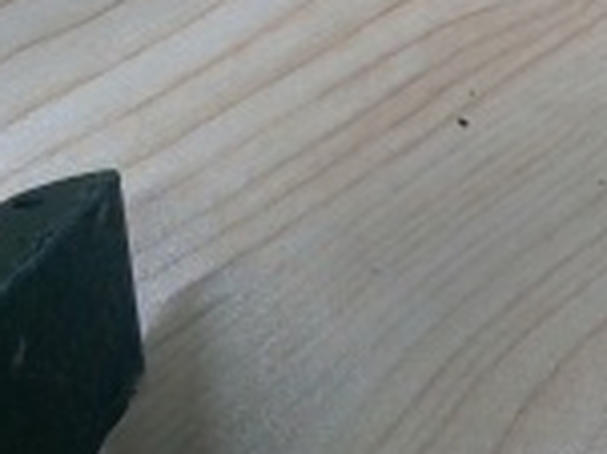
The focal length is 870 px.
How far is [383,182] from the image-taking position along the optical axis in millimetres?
110

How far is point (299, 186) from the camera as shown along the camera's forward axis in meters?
0.111

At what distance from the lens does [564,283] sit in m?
0.101

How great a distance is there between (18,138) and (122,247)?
3.3 cm

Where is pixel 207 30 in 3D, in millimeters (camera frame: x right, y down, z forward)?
(-13, -27, 122)

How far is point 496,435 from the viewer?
94 mm

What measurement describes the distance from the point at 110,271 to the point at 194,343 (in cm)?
1.7

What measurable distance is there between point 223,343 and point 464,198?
0.112 feet

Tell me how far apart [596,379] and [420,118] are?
1.59 inches

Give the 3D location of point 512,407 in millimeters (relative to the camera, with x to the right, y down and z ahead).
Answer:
(24, 20, 96)

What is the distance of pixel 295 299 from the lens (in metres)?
0.104

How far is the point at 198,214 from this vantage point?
11.0 cm

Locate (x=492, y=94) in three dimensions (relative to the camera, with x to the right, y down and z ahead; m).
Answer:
(0.025, -0.018, 0.114)

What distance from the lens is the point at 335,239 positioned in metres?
0.107

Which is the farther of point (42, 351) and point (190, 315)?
point (190, 315)

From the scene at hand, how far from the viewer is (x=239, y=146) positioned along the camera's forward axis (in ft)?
0.374

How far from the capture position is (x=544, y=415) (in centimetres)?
9.5
